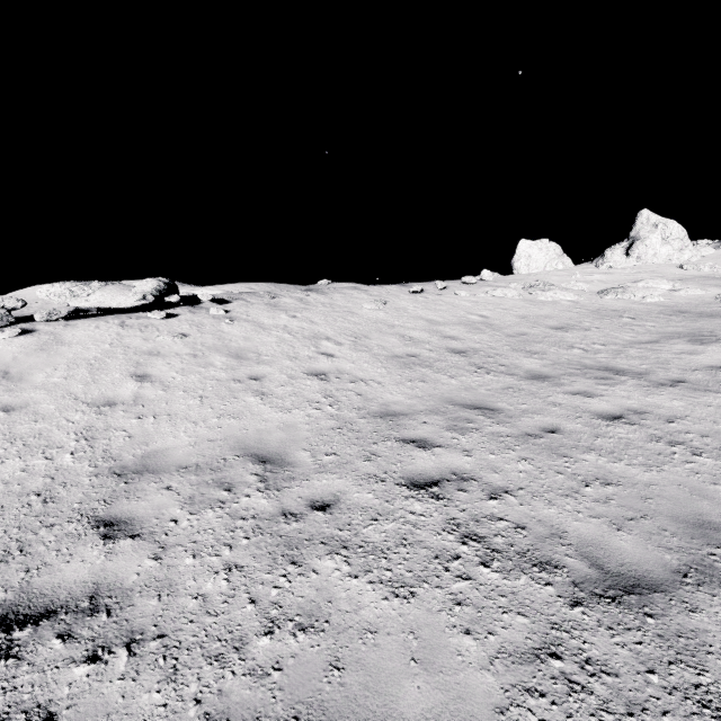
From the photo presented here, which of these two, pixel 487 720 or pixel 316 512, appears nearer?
pixel 487 720

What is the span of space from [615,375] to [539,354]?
1961 mm

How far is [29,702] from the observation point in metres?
2.49

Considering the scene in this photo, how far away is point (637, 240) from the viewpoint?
17.9 m

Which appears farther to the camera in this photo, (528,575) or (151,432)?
(151,432)

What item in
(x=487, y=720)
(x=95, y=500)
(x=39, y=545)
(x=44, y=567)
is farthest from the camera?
(x=95, y=500)

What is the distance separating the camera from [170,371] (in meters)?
7.93

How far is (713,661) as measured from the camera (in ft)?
8.58

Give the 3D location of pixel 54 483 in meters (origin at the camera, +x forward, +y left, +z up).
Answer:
(4.76, 4.04, -1.63)

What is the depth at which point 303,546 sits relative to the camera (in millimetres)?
3805

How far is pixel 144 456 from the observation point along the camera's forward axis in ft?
17.8

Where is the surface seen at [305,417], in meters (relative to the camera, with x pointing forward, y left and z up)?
(6.70, 1.02, -1.06)

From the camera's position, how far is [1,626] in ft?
9.75

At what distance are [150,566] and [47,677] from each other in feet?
3.28

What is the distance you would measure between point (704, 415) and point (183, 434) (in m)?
9.04

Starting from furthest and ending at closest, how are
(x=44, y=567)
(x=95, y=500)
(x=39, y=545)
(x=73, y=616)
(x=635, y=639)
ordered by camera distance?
1. (x=95, y=500)
2. (x=39, y=545)
3. (x=44, y=567)
4. (x=73, y=616)
5. (x=635, y=639)

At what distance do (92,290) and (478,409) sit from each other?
1158 cm

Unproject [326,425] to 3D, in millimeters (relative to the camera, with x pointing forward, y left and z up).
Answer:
(6422, 612, -1154)

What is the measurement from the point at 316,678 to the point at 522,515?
2758mm

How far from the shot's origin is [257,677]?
104 inches

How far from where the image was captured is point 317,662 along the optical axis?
8.97 feet

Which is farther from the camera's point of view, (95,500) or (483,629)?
(95,500)

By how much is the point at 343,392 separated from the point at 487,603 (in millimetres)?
4913
